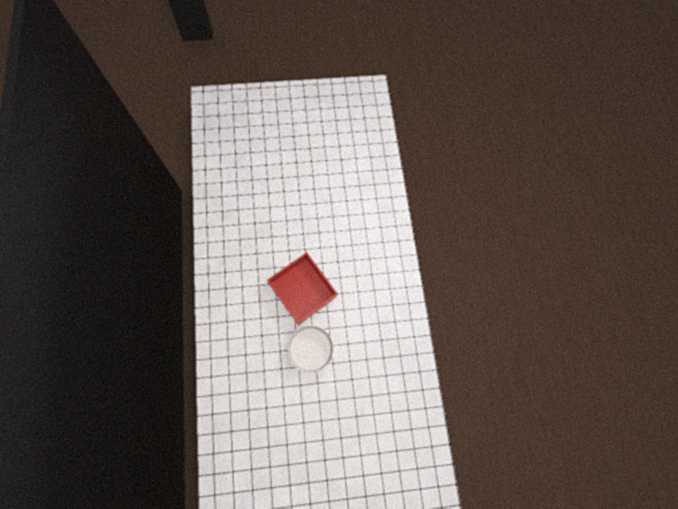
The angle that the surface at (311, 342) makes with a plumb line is 90 deg.
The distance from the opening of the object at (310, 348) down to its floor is 4 cm.
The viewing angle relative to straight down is 15 deg.
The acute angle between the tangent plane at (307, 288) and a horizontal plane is 0 deg.
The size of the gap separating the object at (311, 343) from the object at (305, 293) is 1 cm.
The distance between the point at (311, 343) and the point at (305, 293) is 13 cm.
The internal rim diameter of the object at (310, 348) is 11 cm.
